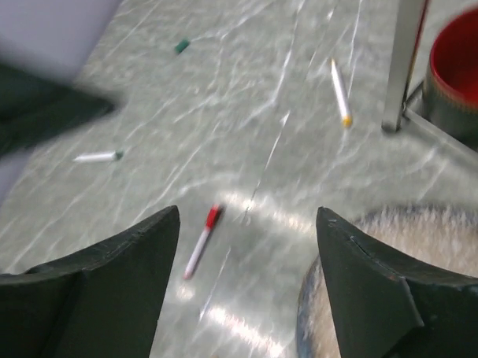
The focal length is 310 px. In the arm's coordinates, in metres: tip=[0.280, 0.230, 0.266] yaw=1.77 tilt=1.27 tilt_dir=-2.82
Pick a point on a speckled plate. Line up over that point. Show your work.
Speckled plate: pixel (470, 235)
Going straight down, the gripper lands at: (331, 265)
Offset right in the image: about 0.151 m
Offset up in the image: about 0.025 m
Image right, in the arm's axes = (cos(yaw), sin(yaw)) = (cos(1.77), sin(1.77)) = (-0.198, 0.980)
Image up, in the arm's axes = (-sin(yaw), cos(yaw)) = (-0.980, -0.198)
Move = offset right * image right + offset up * image up = 0.151 * (-0.198, 0.980) + 0.025 * (-0.980, -0.198) = (-0.054, 0.143) m
New position = tip + move = (0.280, 0.230) + (-0.054, 0.143) = (0.226, 0.373) m
Length of the move = sqrt((-0.054)^2 + 0.143^2) = 0.153 m
Lined up before the move (within 0.02 m)? 0.153 >= 0.02, so no
